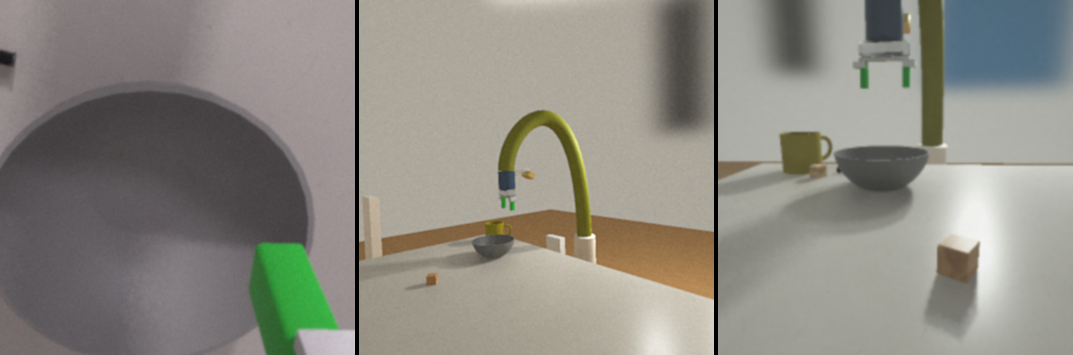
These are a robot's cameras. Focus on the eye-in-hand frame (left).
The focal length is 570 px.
### Give the 3D distance separating the bowl at pixel x=140, y=220 and the spot at x=53, y=312. In centimeters, please. Just the number.
7

### distance camera the bowl at pixel x=140, y=220
In centimeters, please. Just the number.
33

### Check whether the distance from the camera to the spot at x=301, y=237 is below 60 centimeters.
Yes.

### Need depth of the spot at x=172, y=274 from the camera. In centimeters, please. Just the number.
33

### Camera distance of the spot at x=173, y=311? In centimeters, please. Just the number.
32

### Roughly how far is the spot at x=173, y=311 from the spot at x=172, y=274 in the actual scene? In centimeters, please. Just the number.
2

